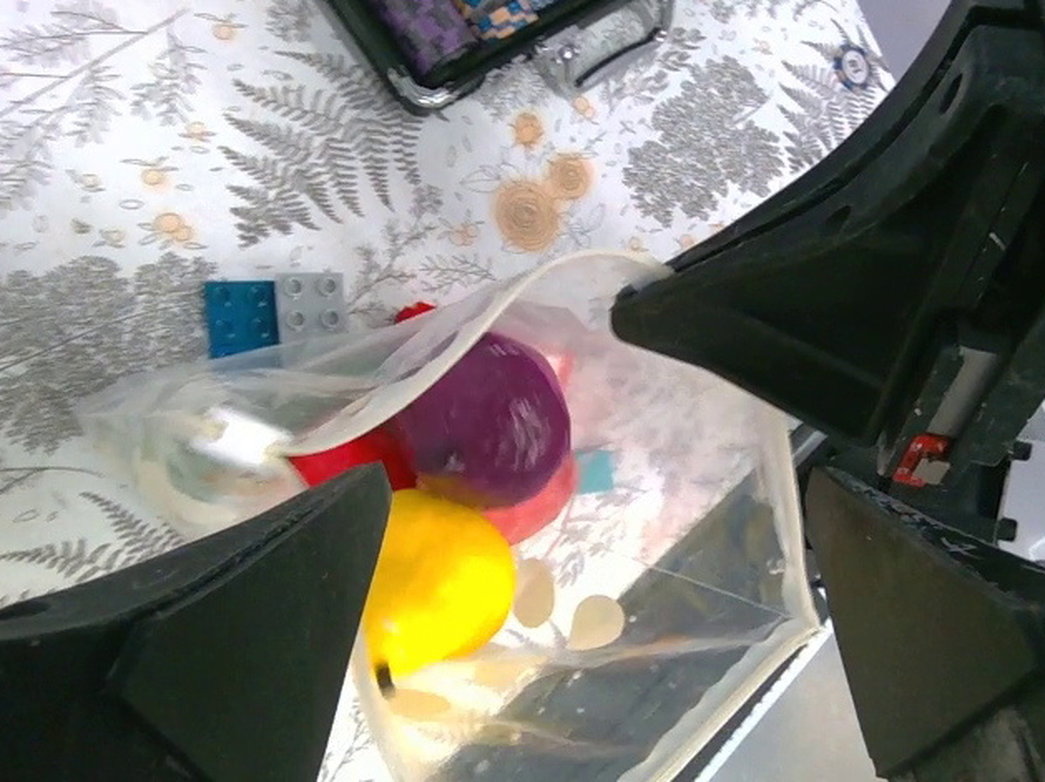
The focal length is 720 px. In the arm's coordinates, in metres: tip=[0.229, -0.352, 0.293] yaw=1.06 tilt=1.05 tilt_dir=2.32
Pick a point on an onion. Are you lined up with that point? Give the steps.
Onion: at (485, 422)
Going straight down, the gripper lands at: (429, 472)
Gap right in the image ≈ 0.014 m
Gap up in the image ≈ 0.018 m
Image right, in the arm's axes = (cos(yaw), sin(yaw)) = (cos(1.06), sin(1.06)) = (0.489, 0.872)
Image up, in the arm's axes = (-sin(yaw), cos(yaw)) = (-0.872, 0.489)
Move = gap right × image right + gap up × image up = 0.014 × (0.489, 0.872) + 0.018 × (-0.872, 0.489) = (-0.009, 0.021) m
Goal = tip + move = (0.229, -0.352) + (-0.009, 0.021) = (0.220, -0.331) m
Distance to move = √((-0.009)² + 0.021²) = 0.023 m
Lined up (within 0.02 m)? 0.023 ≥ 0.02, so no
